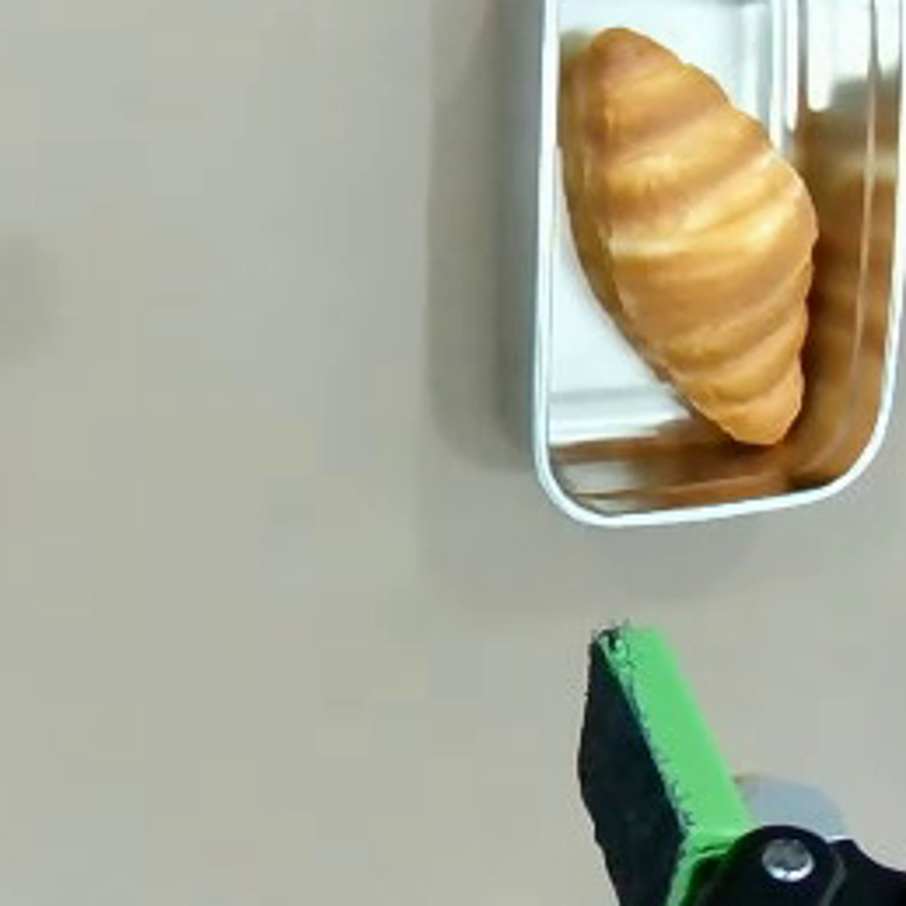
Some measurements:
The real-world width of the bread seen at column 690, row 218 is close to 2.8 inches.
The bread seen at column 690, row 218 sits 14.4 inches from the camera.
